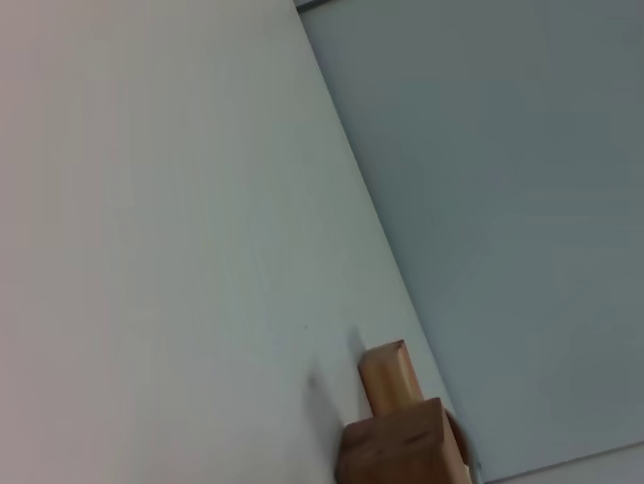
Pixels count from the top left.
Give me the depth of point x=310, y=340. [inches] 9.8in
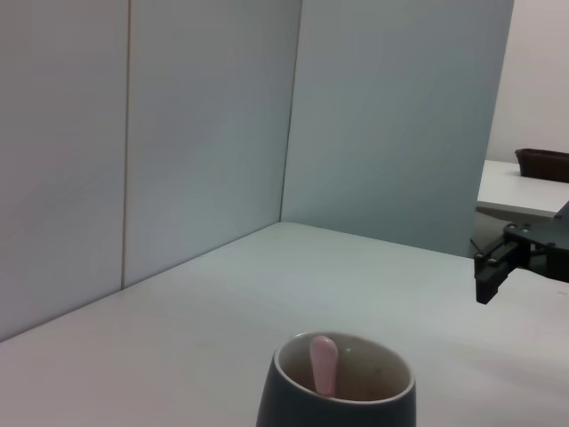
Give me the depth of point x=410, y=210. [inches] 38.6in
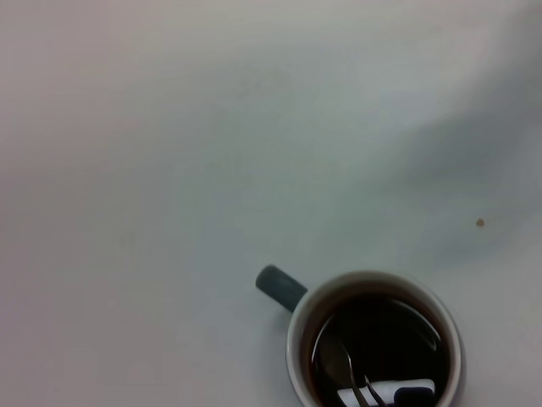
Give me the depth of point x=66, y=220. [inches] 16.2in
